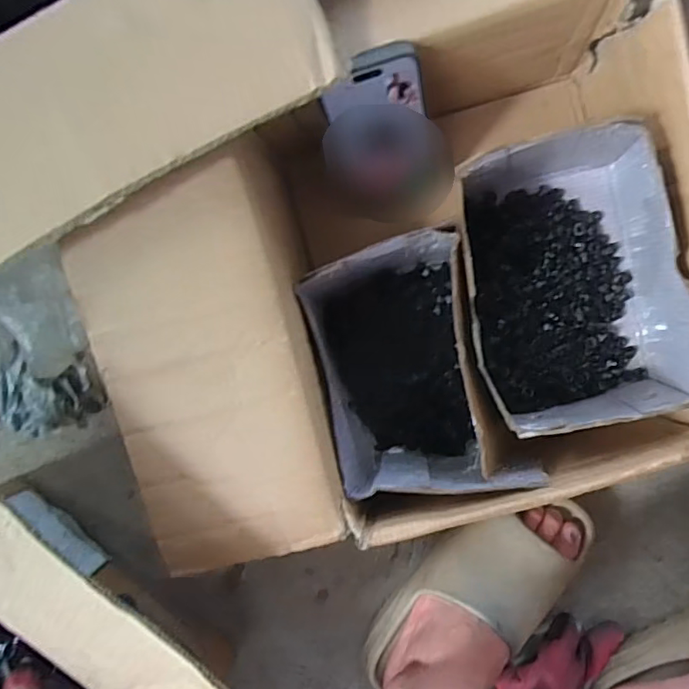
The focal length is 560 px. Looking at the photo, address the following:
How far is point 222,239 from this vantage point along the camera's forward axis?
0.39m

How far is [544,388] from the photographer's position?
0.46 metres

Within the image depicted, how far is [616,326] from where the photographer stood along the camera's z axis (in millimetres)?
475

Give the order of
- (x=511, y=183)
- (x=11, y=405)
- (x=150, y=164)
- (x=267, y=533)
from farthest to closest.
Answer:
1. (x=11, y=405)
2. (x=511, y=183)
3. (x=267, y=533)
4. (x=150, y=164)

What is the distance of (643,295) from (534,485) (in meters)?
0.20

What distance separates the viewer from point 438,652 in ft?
1.45

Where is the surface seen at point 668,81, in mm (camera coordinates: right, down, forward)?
(223, -180, 373)

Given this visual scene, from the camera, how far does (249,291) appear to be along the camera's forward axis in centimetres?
38.8

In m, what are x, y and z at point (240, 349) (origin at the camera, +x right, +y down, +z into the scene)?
(-0.068, 0.005, 0.397)

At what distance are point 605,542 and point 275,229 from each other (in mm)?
415

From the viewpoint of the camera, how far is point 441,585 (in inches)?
17.97

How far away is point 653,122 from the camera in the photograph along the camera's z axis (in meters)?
0.40

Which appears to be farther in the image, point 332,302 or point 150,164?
point 332,302

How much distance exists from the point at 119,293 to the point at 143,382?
0.06m

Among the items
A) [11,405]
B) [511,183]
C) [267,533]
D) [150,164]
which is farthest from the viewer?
[11,405]

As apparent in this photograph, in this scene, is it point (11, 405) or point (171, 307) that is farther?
point (11, 405)

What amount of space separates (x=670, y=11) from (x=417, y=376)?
12.39 inches

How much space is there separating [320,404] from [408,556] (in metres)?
0.22

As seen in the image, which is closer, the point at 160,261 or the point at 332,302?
the point at 160,261

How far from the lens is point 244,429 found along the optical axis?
0.41 meters

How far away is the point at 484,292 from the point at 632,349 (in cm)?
14.9

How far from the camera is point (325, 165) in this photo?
48.0cm

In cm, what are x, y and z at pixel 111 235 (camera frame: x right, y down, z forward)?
(-14.7, -6.9, 39.4)
